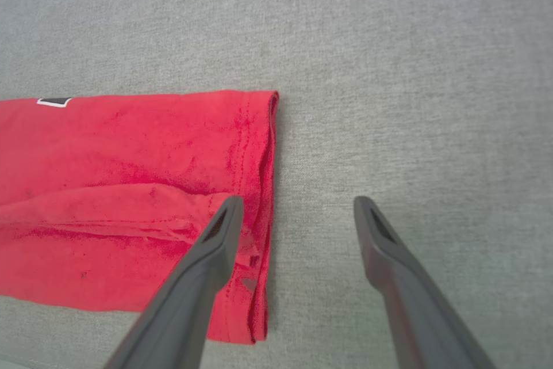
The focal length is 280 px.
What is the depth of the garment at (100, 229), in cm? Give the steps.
Physical span ≈ 13.6 cm
Edges: (99, 310), (102, 97)
Span in the image = √((102 - 99)² + (310 - 97)²) = 213 px
Distance from the camera = focal length × physical span / span in the image = 280 × 13.6 / 213 = 17.9 cm
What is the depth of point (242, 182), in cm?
14.8
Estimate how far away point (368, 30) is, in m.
0.151
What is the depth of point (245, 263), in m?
0.143
